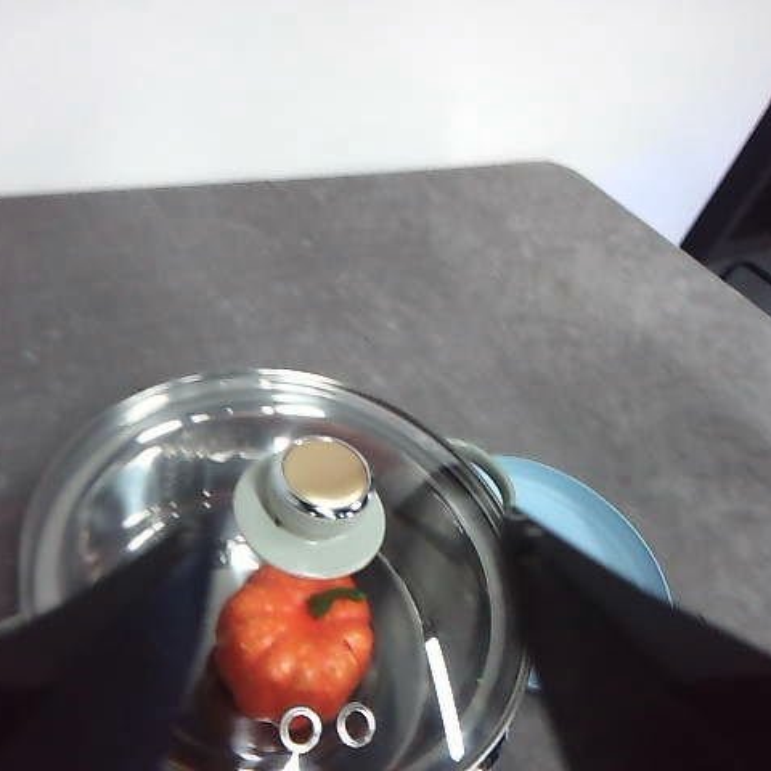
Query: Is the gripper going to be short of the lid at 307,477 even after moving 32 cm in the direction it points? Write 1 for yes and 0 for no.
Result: 0
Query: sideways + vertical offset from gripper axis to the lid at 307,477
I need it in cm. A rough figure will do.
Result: left: 2 / down: 7
